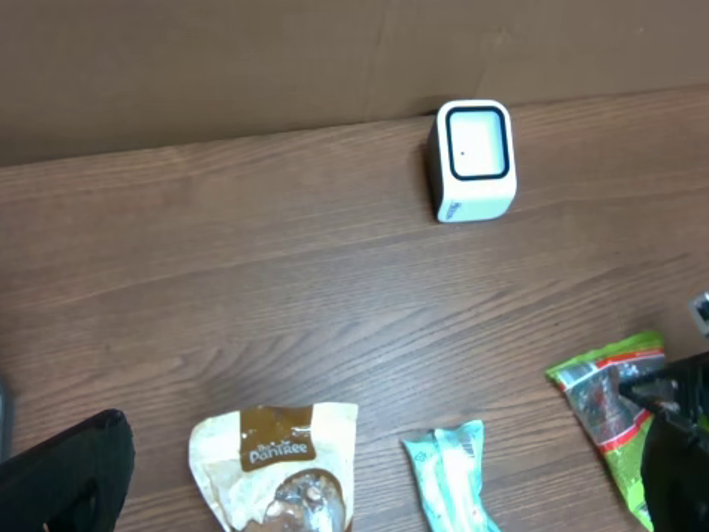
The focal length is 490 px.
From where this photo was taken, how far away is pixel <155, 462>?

47 centimeters

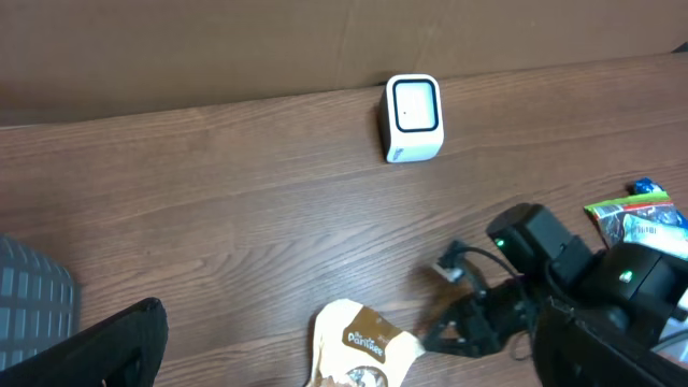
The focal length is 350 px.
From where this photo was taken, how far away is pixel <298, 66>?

56 centimeters

